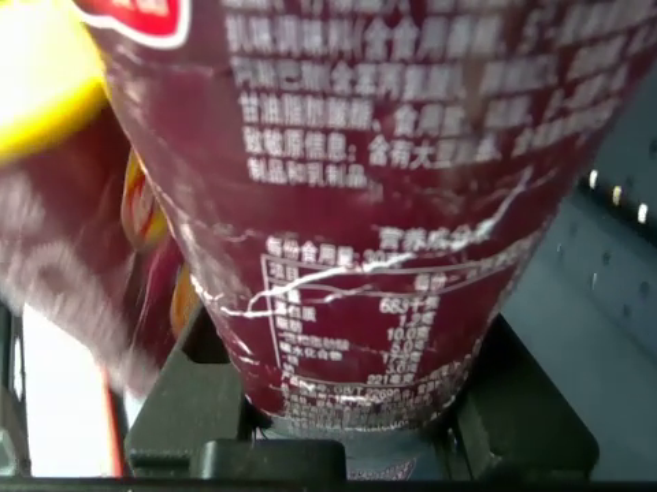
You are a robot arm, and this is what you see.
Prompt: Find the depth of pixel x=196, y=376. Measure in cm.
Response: 8.2cm.

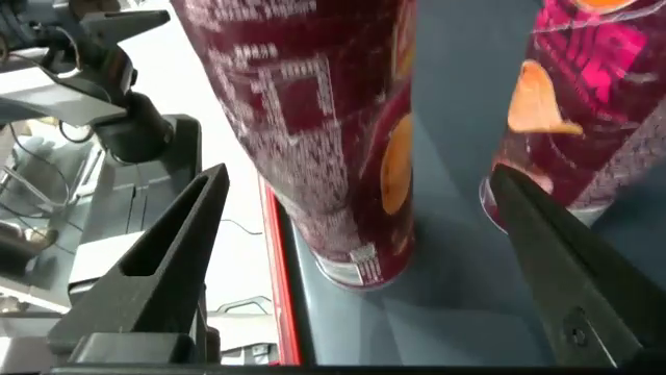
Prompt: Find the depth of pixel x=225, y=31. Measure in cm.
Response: 6.9cm.

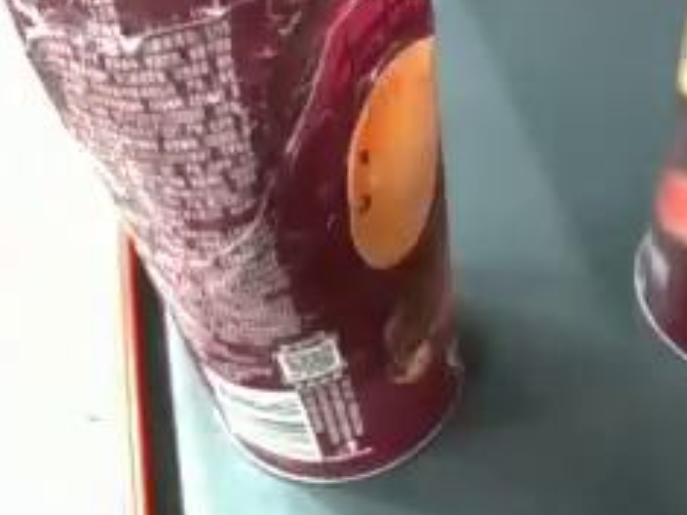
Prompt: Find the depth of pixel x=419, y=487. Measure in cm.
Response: 23.9cm.

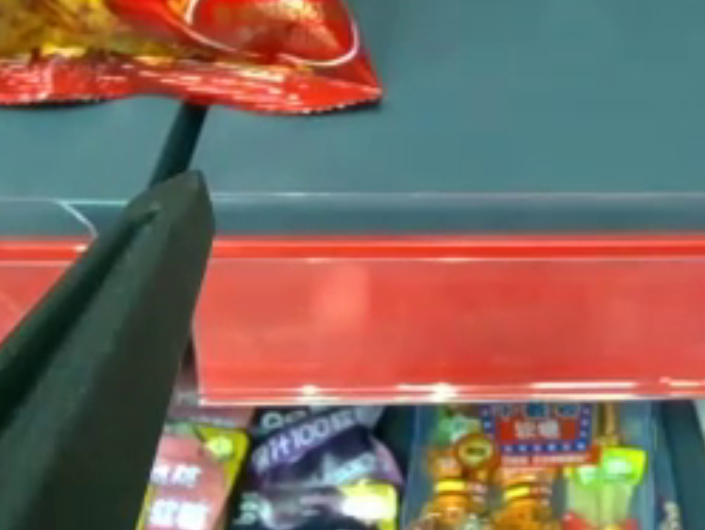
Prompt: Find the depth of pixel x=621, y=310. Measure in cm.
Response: 20.2cm.

